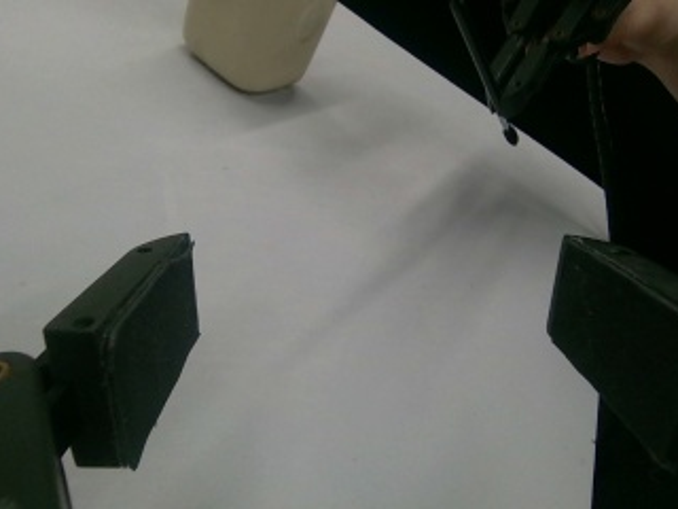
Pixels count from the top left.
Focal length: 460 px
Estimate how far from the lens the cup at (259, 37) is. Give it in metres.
Somewhere near 0.310 metres.
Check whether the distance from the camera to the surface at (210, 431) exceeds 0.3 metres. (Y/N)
N.
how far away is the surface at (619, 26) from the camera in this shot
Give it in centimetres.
I'd say 33.0 centimetres.
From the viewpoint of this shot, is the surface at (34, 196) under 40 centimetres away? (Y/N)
Y.
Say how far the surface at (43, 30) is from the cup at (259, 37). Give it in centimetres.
Around 13.6 centimetres, point to point.
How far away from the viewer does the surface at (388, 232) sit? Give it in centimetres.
The surface at (388, 232) sits about 30.3 centimetres away.
